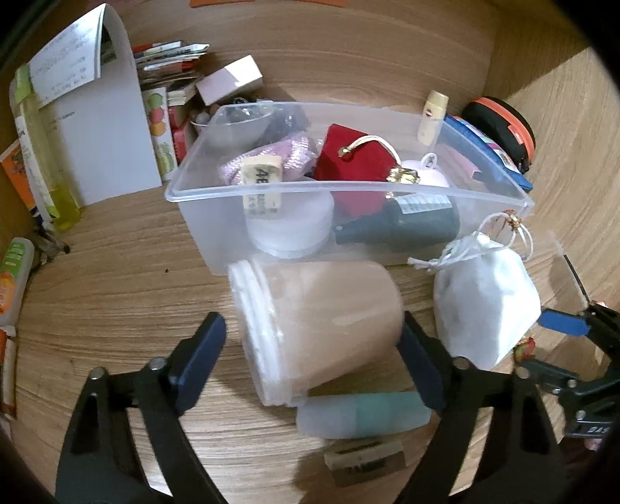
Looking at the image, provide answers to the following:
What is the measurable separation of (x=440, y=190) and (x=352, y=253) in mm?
70

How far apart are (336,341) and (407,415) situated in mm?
66

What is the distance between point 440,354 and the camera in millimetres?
73

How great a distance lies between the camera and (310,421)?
0.092 meters

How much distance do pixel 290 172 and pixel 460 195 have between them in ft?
0.345

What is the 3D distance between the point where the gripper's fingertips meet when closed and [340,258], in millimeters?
47

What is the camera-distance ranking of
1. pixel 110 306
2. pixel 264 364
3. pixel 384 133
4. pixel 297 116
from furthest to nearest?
pixel 384 133 > pixel 297 116 > pixel 110 306 > pixel 264 364

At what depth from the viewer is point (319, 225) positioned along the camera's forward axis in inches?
5.09

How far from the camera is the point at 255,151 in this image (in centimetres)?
14.6

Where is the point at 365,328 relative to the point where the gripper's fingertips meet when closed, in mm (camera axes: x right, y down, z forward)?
(22, -5, -43)

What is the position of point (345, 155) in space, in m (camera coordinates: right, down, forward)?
(0.030, -0.081, 0.190)

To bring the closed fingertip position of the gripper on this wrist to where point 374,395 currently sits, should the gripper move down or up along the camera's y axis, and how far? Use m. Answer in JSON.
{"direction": "down", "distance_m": 0.040}

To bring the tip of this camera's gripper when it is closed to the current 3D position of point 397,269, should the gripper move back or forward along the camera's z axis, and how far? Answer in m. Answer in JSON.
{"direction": "forward", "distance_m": 0.043}

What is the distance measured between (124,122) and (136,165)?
5.3 centimetres

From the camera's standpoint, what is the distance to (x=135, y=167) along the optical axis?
19.6cm

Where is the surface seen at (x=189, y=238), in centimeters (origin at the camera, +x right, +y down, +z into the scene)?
(-9.8, -1.0, 17.7)

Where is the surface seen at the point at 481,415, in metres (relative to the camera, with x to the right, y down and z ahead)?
(0.113, 0.107, 0.097)

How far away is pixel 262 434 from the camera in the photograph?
0.094m

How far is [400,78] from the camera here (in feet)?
0.955

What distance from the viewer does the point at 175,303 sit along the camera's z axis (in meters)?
0.139

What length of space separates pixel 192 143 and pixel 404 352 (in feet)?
0.935

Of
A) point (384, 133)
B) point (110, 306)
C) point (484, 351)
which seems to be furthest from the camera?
point (384, 133)

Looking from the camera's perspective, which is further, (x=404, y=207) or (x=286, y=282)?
(x=404, y=207)

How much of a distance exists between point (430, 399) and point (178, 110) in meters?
0.295

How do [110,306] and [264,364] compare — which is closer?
[264,364]

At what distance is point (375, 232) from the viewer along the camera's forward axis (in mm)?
141
